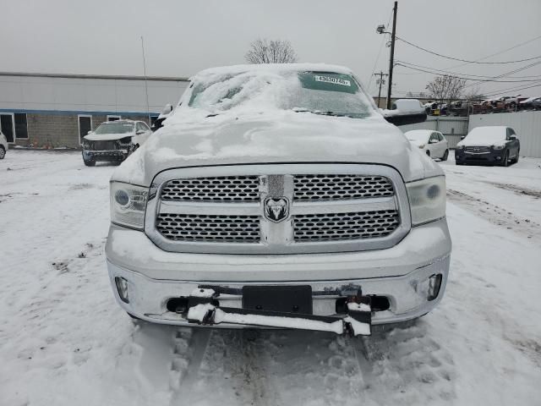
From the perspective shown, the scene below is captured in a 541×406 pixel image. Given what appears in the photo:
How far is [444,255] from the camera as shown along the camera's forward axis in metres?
2.14

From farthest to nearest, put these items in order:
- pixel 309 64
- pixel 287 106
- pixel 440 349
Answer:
1. pixel 309 64
2. pixel 287 106
3. pixel 440 349

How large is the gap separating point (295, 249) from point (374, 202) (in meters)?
0.50

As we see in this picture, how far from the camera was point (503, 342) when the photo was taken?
2535mm

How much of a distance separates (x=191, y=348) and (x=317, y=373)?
824 mm

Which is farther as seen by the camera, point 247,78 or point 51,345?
point 247,78

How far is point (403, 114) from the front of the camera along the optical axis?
361 cm

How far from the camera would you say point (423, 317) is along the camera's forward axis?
2848 mm

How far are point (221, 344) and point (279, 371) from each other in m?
0.47

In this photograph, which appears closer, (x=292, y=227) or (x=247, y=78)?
(x=292, y=227)

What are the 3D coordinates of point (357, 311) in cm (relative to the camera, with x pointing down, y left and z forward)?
(55, -44, 192)

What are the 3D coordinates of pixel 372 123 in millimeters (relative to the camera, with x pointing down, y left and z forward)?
(-592, -755, 2834)

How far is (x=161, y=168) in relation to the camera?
6.93 ft

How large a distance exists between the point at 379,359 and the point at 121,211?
1791mm

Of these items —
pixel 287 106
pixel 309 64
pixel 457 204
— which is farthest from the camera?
pixel 457 204

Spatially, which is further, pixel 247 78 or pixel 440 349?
pixel 247 78

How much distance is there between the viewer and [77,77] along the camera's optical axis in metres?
29.4

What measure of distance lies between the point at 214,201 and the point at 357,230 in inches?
31.7

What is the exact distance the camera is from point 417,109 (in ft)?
12.1

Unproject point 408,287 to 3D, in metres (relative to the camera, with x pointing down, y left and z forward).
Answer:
(0.44, -0.73, 2.02)

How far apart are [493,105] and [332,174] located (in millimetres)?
34331

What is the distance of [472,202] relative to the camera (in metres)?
7.45

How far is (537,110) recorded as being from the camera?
22453mm
